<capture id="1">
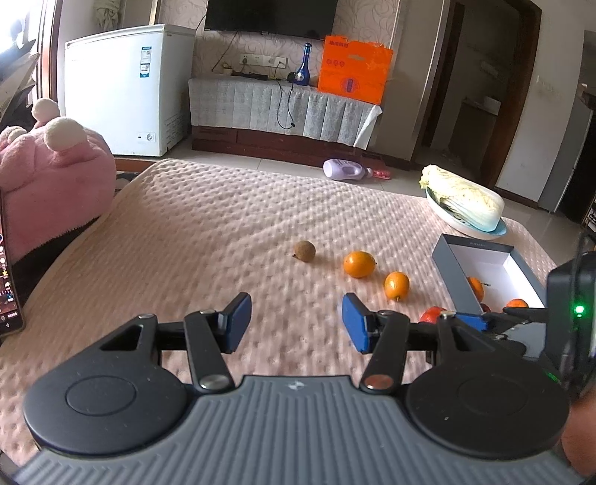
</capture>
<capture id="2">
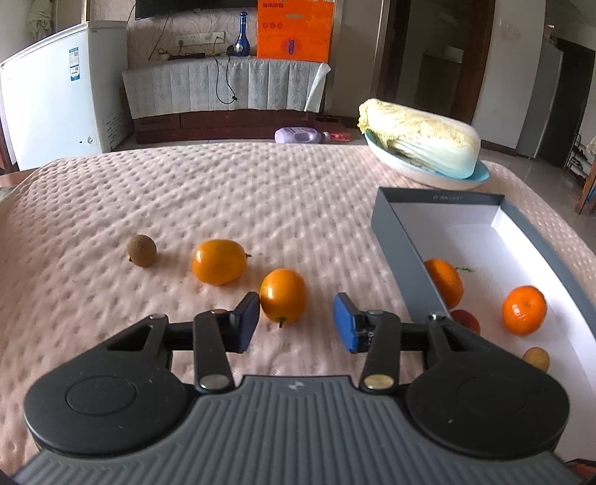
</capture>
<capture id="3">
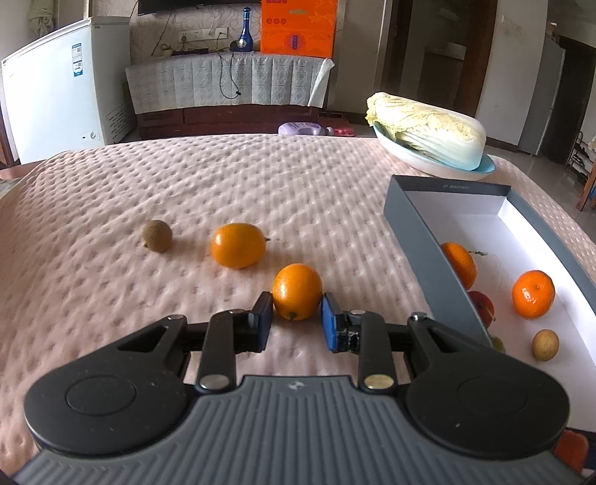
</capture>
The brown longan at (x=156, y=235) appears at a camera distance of 0.194 meters.
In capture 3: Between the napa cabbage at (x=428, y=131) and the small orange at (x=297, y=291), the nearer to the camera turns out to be the small orange.
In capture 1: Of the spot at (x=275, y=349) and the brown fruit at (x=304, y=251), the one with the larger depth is the brown fruit at (x=304, y=251).
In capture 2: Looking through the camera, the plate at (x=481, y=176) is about 0.339 meters away.
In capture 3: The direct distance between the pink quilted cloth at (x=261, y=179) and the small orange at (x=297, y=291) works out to 0.179 meters.
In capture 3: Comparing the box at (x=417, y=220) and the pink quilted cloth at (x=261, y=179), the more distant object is the pink quilted cloth.
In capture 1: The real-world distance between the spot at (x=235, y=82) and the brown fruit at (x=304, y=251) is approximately 1.552 meters.
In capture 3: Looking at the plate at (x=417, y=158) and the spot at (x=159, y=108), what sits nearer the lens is the plate at (x=417, y=158).
